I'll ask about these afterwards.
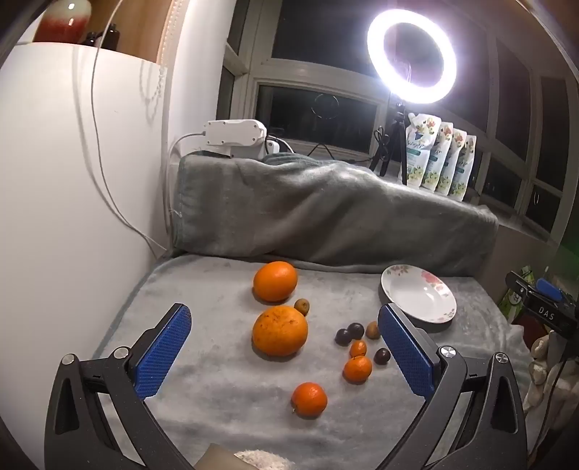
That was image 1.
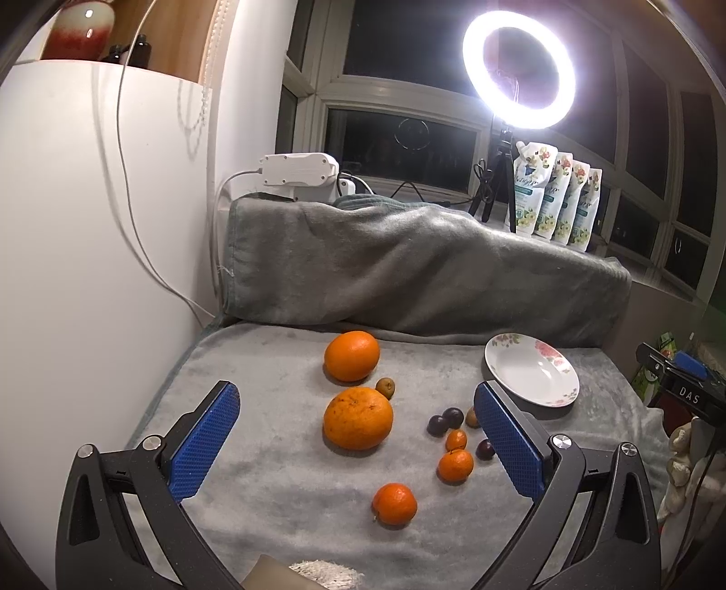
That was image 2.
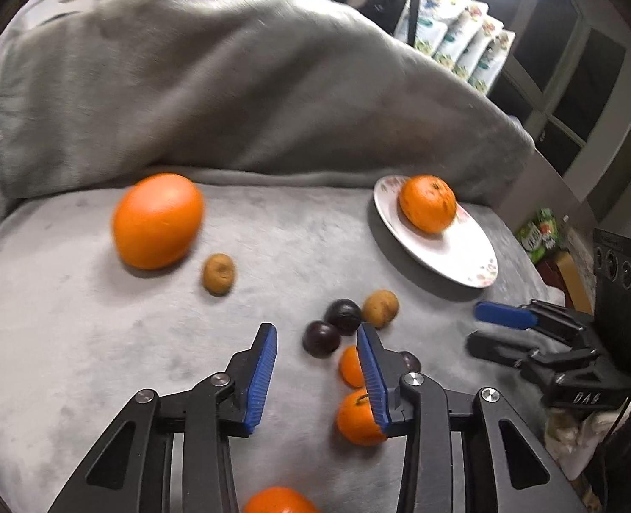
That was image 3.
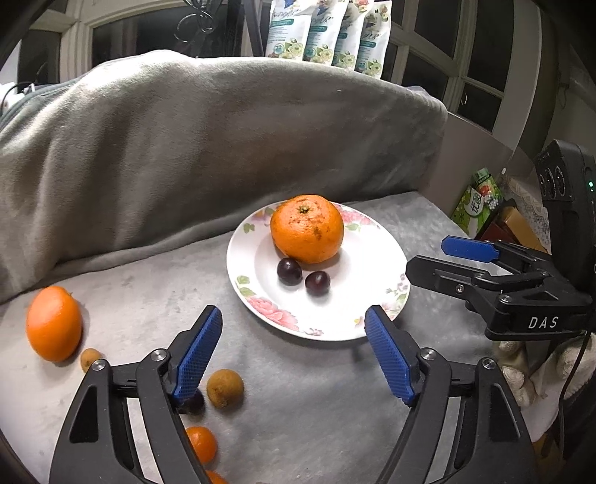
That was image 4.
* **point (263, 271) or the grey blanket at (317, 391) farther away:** point (263, 271)
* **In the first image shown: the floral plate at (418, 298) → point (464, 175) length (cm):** 46.3
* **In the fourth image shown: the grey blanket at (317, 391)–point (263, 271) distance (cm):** 12.0
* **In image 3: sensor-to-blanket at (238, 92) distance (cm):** 18.6
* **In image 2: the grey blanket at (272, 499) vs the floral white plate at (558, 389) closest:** grey blanket
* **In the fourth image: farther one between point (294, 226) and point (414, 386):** point (294, 226)
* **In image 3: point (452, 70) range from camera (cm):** 39.4
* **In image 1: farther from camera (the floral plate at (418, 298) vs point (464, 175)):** point (464, 175)
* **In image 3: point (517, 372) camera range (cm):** 19.8
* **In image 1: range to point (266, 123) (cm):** 106.1
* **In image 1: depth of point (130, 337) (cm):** 23.7
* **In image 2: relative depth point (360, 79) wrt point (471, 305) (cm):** 40.7
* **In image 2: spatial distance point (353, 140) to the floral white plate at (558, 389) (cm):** 111.7
